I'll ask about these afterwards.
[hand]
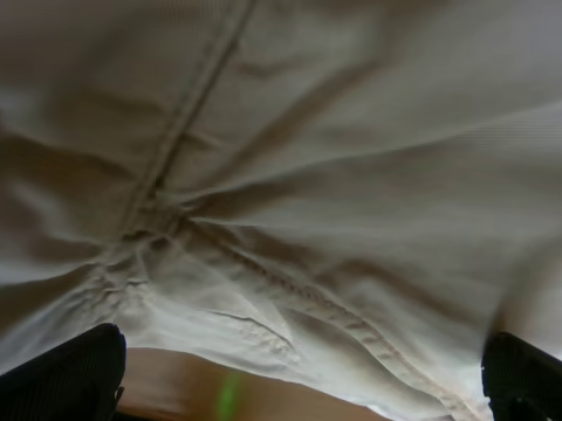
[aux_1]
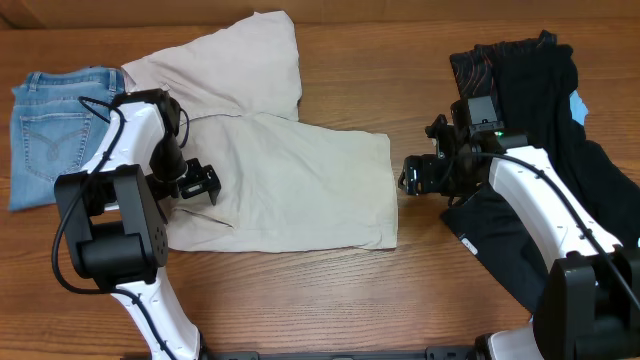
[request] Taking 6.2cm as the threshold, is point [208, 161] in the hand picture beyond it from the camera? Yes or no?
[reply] yes
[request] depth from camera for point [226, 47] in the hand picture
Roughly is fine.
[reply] Close to 8cm.
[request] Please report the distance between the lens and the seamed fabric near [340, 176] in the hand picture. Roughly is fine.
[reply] I'd estimate 9cm.
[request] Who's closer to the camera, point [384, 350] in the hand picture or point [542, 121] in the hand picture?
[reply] Point [542, 121] in the hand picture.
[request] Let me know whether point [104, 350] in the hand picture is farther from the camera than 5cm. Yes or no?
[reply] yes
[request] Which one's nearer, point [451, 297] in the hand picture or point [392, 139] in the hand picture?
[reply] Point [392, 139] in the hand picture is nearer.
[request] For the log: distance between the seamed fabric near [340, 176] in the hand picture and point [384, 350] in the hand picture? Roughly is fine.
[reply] About 6cm, straight-line.
